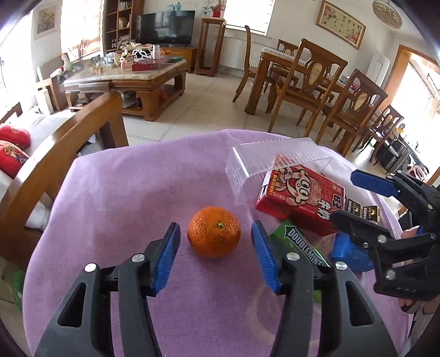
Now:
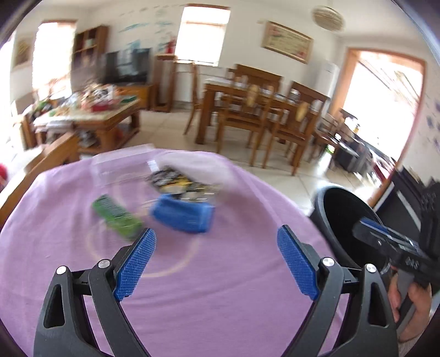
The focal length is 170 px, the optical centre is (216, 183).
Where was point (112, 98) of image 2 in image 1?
[155, 57]
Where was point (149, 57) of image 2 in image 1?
[194, 20]
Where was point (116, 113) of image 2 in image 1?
[161, 73]
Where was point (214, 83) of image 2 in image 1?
[273, 53]
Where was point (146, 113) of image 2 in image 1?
[189, 76]
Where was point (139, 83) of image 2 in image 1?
[180, 45]
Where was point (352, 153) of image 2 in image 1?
[393, 153]
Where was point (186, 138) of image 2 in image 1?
[235, 105]
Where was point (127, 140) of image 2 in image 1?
[171, 102]
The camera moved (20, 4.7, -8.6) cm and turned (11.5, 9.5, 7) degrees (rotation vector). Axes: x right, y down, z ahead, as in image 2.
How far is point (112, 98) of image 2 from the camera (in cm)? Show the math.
Same point in image 1: (155, 57)
Lens distortion: too large to triangulate
Estimated depth ≈ 148.8 cm
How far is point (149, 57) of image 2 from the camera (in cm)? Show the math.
Same point in image 1: (194, 20)
Lens distortion: too large to triangulate
Estimated depth ≈ 236.2 cm
